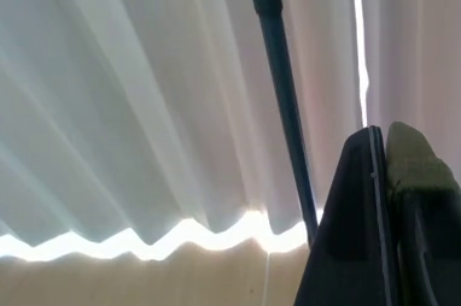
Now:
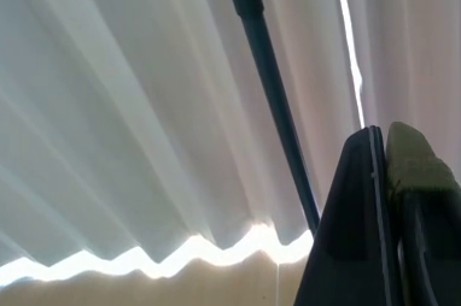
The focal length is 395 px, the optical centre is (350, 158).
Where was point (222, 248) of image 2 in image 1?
[215, 232]
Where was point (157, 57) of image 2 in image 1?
[166, 41]
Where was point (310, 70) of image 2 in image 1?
[319, 68]
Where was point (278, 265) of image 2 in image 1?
[268, 254]
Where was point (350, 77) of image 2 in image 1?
[357, 77]
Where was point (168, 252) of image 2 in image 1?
[160, 234]
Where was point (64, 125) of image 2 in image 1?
[66, 101]
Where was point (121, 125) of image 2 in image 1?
[123, 106]
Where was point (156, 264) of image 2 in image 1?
[147, 246]
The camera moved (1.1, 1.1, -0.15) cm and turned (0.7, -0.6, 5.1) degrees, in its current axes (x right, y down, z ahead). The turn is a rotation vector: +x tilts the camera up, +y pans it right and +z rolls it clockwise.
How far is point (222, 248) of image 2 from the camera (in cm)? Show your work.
Same point in image 1: (215, 232)
Lens distortion: small
With the camera's turn undone = (215, 232) rotated by (-0.7, 0.6, -5.1) degrees = (227, 248)
Disparity in x = 227 - 222 = 5 px, too small to triangulate
Depth by eye ≈ 105.1 cm
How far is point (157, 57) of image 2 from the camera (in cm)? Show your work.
Same point in image 1: (166, 41)
Lens distortion: small
With the camera's turn undone = (166, 41) rotated by (-0.7, 0.6, -5.1) degrees = (162, 63)
Disparity in y = 63 - 57 = 6 px, too small to triangulate
Depth by eye ≈ 70.0 cm
